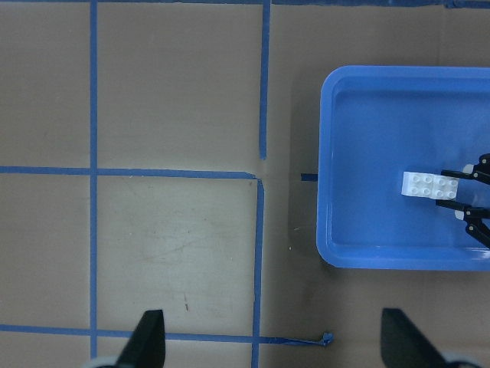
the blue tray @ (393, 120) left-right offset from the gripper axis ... Right: 18.8 cm
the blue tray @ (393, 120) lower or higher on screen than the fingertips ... Higher
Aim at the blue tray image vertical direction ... Up
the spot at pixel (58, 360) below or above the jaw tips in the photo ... Below
